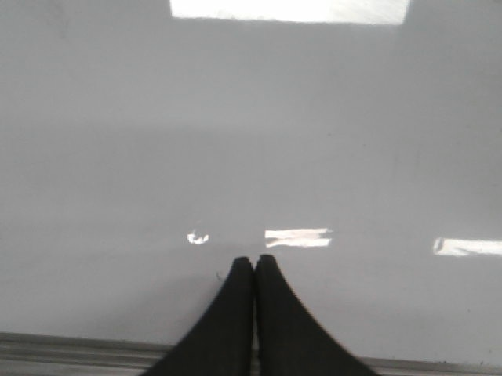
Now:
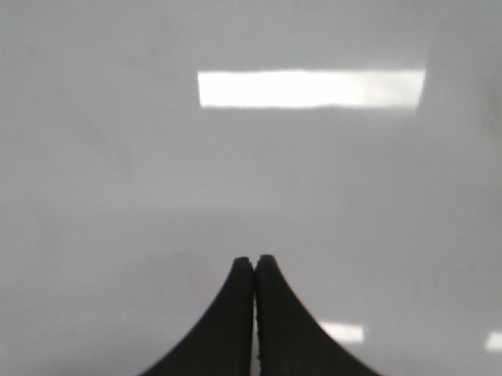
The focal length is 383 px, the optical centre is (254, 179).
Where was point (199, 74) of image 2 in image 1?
out of view
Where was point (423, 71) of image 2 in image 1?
out of view
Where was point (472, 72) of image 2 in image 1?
out of view
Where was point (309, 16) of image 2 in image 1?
out of view
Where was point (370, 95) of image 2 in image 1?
out of view
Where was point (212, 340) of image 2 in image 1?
on the gripper
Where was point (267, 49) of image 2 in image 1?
out of view
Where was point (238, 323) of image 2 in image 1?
on the gripper
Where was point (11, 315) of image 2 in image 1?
out of view
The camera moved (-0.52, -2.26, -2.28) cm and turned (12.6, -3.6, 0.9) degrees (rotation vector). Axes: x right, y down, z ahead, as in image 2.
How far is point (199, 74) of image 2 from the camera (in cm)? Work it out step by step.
Match in image 1: out of view, so can't triangulate
Estimated depth: about 20.6 cm
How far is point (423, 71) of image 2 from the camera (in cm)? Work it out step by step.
Match in image 1: out of view, so can't triangulate
Estimated depth: about 20.2 cm
